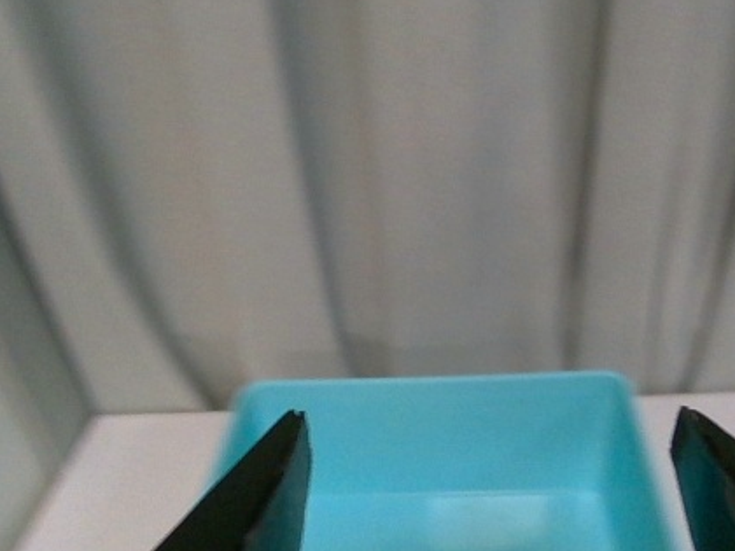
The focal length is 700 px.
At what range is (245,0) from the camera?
397 millimetres

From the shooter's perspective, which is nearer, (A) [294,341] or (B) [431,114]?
(B) [431,114]

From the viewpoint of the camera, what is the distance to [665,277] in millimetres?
486

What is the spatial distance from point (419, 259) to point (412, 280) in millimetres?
19

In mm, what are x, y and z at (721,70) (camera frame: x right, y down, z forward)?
(213, -123, 404)

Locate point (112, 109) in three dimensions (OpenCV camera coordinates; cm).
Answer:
(-16.3, -10.7, 45.9)

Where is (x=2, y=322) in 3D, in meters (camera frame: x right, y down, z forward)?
(-0.260, 0.034, 0.516)

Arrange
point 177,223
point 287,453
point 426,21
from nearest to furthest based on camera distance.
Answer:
point 287,453 → point 426,21 → point 177,223

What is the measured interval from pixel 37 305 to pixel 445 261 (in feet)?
1.032

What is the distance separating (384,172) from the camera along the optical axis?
0.454m

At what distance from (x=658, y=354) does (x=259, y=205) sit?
32.0cm

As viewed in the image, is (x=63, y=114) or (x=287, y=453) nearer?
(x=287, y=453)

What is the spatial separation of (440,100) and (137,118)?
0.640 feet

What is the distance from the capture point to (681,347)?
522 mm

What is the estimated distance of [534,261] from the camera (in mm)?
484

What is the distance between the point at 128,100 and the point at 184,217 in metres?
0.086

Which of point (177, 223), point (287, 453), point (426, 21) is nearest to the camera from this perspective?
point (287, 453)

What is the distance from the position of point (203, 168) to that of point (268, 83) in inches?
3.07

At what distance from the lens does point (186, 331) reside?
55.3 cm

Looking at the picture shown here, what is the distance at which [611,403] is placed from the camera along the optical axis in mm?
440

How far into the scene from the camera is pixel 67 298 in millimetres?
535

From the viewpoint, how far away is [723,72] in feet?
1.327
